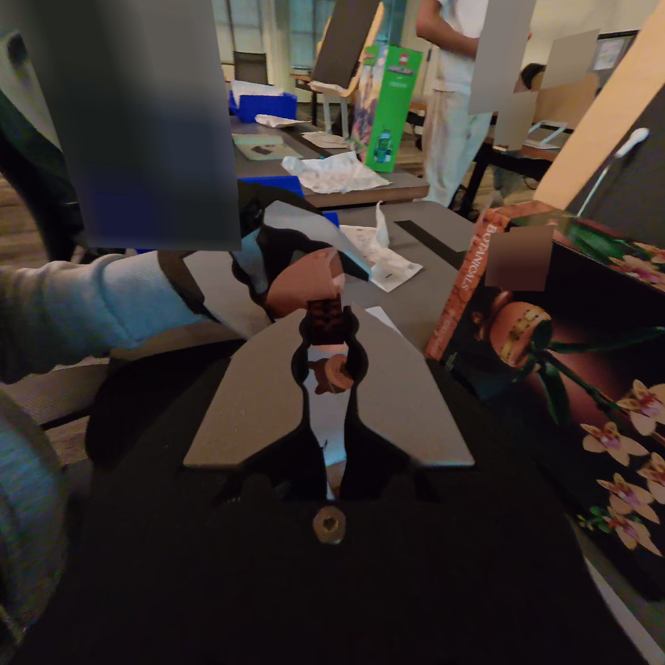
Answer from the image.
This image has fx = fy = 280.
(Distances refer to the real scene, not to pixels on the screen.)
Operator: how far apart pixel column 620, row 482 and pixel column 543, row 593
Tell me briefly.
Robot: About 24.4 cm.
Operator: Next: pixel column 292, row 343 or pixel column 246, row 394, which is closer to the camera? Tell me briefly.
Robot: Pixel column 246, row 394, by the look of it.
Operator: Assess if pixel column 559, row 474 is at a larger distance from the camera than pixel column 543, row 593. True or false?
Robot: true
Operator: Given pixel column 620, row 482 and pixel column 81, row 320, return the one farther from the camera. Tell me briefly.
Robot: Pixel column 81, row 320 sits farther back.
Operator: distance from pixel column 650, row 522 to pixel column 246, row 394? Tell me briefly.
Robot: Estimated: 28.5 cm.
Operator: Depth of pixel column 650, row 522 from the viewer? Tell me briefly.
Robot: Roughly 18.9 cm.
